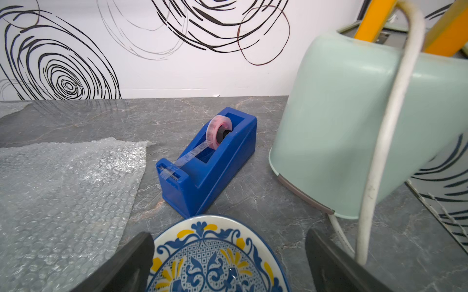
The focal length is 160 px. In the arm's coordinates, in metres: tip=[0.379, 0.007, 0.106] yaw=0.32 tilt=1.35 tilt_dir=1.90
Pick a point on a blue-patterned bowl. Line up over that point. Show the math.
Blue-patterned bowl: pixel (212, 254)
Where the gripper would land: (232, 277)
Offset right in the image ~ -0.019 m
Offset up in the image ~ 0.014 m
Image right, in the arm's axes = (cos(yaw), sin(yaw)) = (cos(0.32), sin(0.32)) = (0.949, 0.315)
Image up, in the arm's axes = (-sin(yaw), cos(yaw)) = (-0.315, 0.949)
Move = offset right * image right + offset up * image up = -0.019 * (0.949, 0.315) + 0.014 * (-0.315, 0.949) = (-0.022, 0.007) m
New position = tip + move = (0.379, 0.007) + (-0.022, 0.007) = (0.357, 0.014) m
Length of the move = sqrt((-0.022)**2 + 0.007**2) = 0.023 m
Lined up before the move (within 0.02 m)? 0.023 >= 0.02, so no
